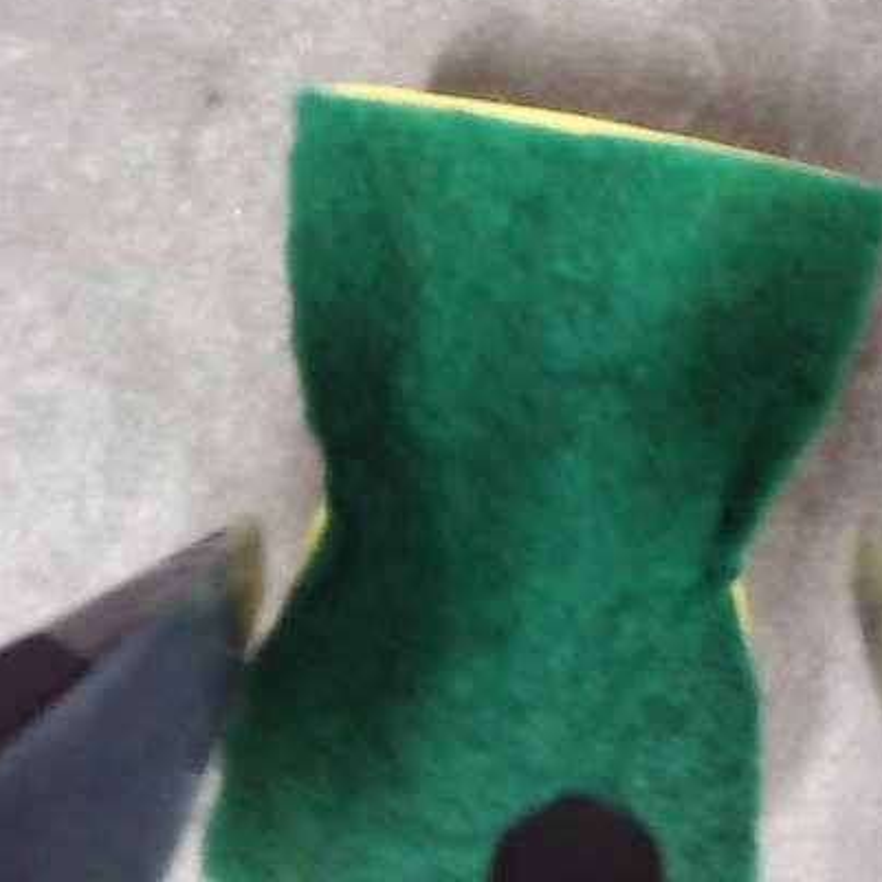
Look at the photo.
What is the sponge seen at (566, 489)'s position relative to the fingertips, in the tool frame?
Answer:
0.1 cm right, then 1.8 cm up, then 1.7 cm back.
